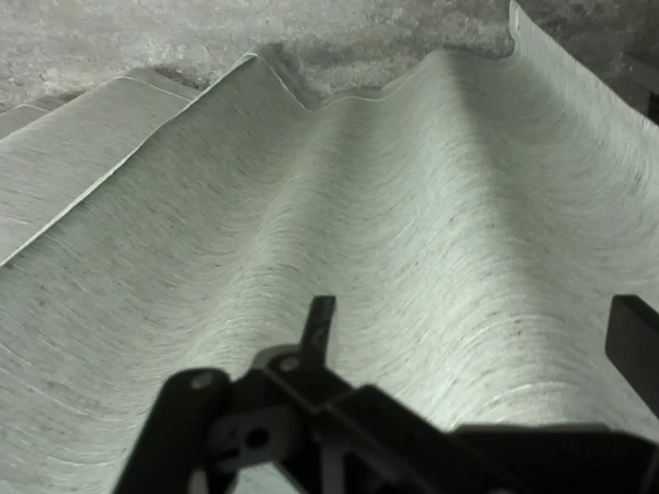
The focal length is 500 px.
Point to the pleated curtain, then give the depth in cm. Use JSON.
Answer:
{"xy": [377, 247], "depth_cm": 58.5}

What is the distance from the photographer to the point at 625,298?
5.63 inches

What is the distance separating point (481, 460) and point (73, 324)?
20.10 inches

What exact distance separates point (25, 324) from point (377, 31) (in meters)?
1.20

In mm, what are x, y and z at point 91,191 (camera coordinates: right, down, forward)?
(-275, -65, 613)

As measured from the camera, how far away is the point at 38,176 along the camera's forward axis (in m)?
0.87

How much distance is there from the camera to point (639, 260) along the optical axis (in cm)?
41.1

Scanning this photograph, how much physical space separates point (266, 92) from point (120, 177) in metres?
0.57

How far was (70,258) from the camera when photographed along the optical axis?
54.0cm

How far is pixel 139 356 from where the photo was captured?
52.9cm

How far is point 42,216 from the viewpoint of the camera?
782mm

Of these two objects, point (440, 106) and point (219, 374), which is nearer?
point (219, 374)

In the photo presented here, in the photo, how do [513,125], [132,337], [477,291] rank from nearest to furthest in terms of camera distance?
1. [477,291]
2. [132,337]
3. [513,125]

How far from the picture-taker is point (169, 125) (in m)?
0.78

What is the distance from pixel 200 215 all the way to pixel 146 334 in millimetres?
231

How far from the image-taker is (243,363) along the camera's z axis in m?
0.42

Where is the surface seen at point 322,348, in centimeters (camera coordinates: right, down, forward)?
(-0.1, 2.5, 12.6)

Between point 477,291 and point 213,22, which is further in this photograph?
point 213,22
